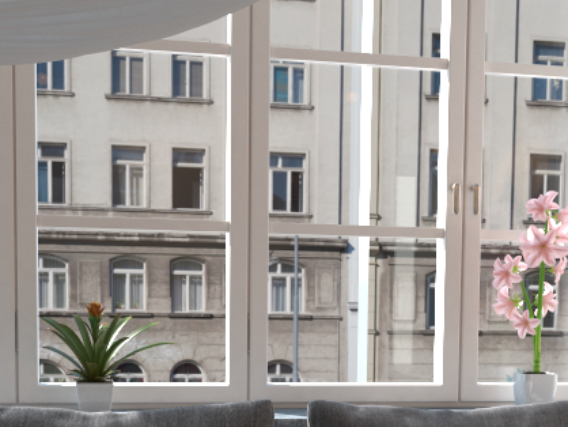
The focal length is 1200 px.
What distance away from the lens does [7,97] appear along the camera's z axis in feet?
12.0

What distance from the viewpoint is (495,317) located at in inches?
2074

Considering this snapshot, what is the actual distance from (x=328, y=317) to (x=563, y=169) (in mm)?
12823

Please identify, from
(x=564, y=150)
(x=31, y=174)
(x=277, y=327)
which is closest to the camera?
(x=31, y=174)

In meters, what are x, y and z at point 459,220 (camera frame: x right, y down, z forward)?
(0.56, 0.02, 3.87)

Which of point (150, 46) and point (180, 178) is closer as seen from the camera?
point (150, 46)

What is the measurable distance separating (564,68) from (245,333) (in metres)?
1.35

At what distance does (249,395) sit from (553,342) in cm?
4980

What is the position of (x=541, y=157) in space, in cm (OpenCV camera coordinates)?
(1127, -248, 5295)

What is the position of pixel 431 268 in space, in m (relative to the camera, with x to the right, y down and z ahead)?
(6.57, 2.41, 53.67)

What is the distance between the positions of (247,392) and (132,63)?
2207 inches

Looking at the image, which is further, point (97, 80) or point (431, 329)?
point (97, 80)

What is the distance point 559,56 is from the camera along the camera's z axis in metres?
53.1

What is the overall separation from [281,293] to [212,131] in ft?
27.0

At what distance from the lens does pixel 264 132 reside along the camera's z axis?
378 cm

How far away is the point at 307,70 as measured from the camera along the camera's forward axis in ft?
190

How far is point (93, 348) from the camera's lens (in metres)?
3.50

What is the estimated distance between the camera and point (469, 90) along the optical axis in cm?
390

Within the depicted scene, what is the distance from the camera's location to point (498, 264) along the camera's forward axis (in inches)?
148

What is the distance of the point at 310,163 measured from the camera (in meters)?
57.5

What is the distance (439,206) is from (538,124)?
1985cm

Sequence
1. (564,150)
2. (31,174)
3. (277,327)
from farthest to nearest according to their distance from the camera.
(277,327) → (564,150) → (31,174)
